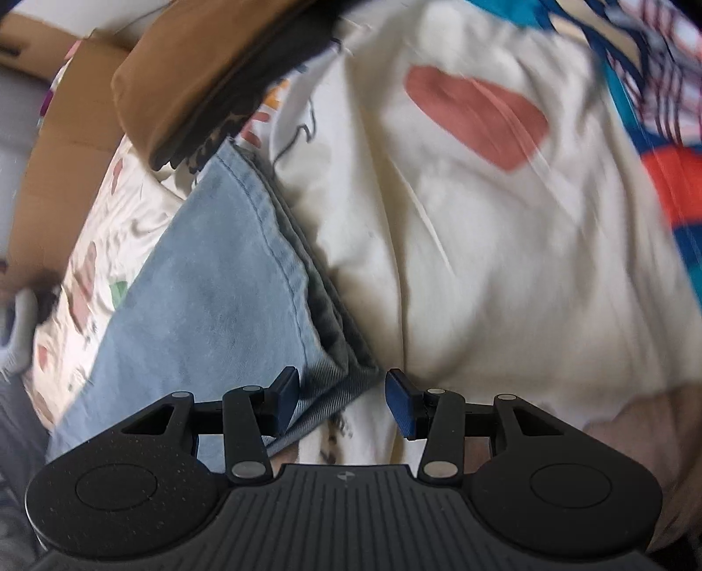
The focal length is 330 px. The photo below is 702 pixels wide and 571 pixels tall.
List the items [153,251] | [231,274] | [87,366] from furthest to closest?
[87,366] → [153,251] → [231,274]

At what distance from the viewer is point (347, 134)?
16.7 cm

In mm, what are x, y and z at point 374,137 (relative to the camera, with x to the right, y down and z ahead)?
(13, -94, 174)

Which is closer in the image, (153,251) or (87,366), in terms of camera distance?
(153,251)

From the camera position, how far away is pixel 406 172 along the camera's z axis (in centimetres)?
16.8

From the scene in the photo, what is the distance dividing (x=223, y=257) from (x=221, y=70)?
6.55 inches

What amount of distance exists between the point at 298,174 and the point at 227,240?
0.245 ft

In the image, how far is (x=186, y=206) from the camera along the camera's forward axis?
0.842ft

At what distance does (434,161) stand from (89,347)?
54.1cm

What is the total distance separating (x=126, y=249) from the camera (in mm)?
351

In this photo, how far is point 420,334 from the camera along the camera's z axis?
0.158m

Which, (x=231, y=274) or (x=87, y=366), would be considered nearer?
(x=231, y=274)

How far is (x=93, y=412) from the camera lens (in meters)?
0.353

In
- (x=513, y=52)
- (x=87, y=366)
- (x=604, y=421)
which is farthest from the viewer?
(x=87, y=366)

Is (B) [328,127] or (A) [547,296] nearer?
(A) [547,296]

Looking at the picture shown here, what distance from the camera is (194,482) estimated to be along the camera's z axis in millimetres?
49

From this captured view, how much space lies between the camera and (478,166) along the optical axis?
14.7 centimetres

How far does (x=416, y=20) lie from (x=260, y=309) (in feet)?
0.759

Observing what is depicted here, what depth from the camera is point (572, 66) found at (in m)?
0.111

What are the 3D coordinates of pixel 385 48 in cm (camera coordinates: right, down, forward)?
(2.2, -16.5, 16.8)

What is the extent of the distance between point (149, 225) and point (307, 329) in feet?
0.893

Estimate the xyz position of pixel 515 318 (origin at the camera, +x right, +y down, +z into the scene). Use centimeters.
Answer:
(7.4, 0.9, 13.3)

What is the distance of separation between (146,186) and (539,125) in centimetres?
40.6
